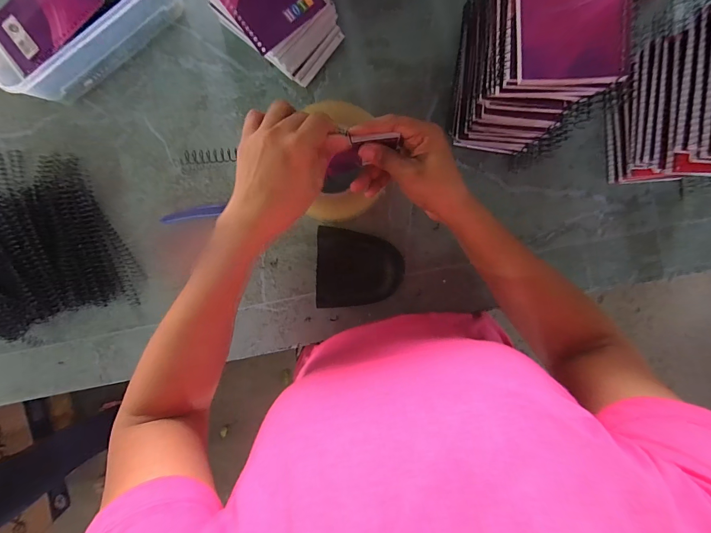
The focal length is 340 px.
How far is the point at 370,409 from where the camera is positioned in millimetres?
221

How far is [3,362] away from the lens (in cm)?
46.5

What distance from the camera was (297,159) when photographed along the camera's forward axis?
0.248 m

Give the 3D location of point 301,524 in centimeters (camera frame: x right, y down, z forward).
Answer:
(-2.8, 13.5, 17.6)

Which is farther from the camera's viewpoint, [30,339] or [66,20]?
[30,339]

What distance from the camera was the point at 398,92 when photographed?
41.9cm

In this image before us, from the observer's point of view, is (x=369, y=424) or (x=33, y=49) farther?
(x=33, y=49)

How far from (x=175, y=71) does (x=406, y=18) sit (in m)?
0.297

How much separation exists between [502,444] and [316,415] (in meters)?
0.116

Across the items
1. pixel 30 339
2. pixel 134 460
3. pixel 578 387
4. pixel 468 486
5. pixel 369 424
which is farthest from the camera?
pixel 30 339

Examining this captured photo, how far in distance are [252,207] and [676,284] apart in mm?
1719

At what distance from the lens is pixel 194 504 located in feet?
0.737

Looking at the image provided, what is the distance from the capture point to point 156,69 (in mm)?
423

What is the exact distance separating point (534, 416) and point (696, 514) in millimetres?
75

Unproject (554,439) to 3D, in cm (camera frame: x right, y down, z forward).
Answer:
(11.4, 9.9, 19.2)

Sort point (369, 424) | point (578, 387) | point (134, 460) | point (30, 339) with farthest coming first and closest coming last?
point (30, 339), point (578, 387), point (134, 460), point (369, 424)

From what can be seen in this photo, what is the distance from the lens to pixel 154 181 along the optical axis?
432 mm

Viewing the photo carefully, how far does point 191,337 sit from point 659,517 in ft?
1.022

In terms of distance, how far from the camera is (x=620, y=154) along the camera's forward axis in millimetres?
407

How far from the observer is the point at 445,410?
0.211 meters

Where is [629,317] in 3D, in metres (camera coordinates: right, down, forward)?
(1.214, 0.227, 1.487)

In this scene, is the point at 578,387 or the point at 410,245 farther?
the point at 410,245

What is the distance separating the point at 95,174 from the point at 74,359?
0.818 feet
